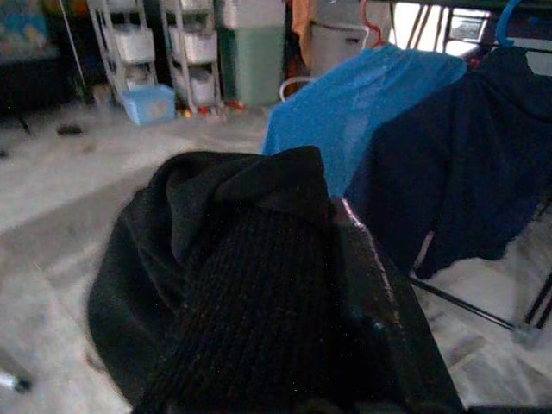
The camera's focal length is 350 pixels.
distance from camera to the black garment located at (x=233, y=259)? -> ~0.064 m
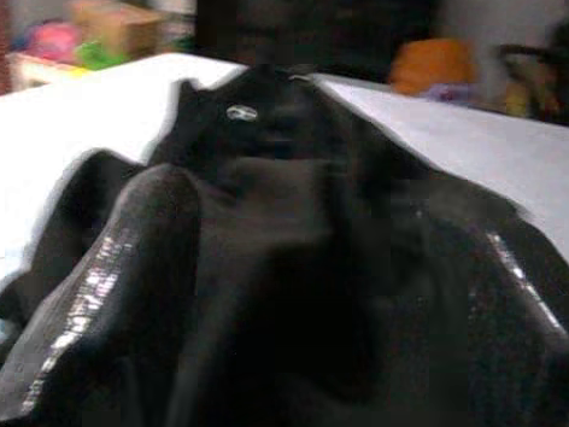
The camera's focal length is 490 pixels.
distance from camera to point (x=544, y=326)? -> ~0.062 m
